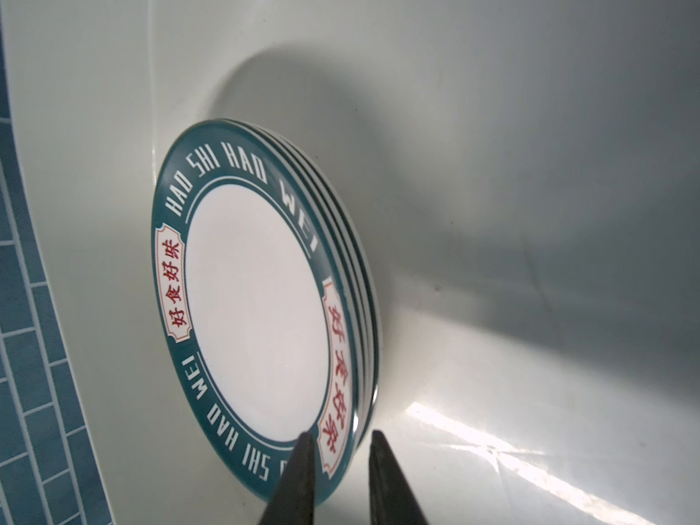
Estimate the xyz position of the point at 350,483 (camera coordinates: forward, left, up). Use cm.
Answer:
(17.3, 0.0, -12.0)

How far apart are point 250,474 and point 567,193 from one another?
19.4 cm

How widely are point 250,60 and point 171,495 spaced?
0.264m

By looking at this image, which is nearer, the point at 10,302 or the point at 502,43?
the point at 502,43

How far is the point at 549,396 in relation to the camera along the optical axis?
99mm

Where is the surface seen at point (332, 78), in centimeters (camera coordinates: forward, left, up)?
(12.2, 0.7, 6.8)

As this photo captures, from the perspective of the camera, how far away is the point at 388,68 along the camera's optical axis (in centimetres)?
10.6

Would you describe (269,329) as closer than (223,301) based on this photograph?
Yes

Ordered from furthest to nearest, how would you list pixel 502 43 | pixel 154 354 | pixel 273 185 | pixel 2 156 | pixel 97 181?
pixel 2 156 → pixel 154 354 → pixel 97 181 → pixel 273 185 → pixel 502 43

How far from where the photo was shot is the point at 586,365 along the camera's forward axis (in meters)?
0.092

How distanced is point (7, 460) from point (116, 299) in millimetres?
503

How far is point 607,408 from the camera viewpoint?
0.091 m

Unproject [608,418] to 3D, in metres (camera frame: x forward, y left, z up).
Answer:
(0.091, -0.075, -0.042)

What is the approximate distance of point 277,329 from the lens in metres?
0.148

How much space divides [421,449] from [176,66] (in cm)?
21.0

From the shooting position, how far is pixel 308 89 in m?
0.133

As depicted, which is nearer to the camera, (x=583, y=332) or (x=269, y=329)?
(x=583, y=332)

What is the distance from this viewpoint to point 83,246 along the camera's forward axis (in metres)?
0.195

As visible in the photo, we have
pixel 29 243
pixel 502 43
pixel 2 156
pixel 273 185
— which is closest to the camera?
pixel 502 43

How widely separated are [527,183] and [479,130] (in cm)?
2.0

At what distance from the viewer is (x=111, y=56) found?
0.144m

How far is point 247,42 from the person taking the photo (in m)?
0.143

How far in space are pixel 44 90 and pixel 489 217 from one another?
0.213 metres
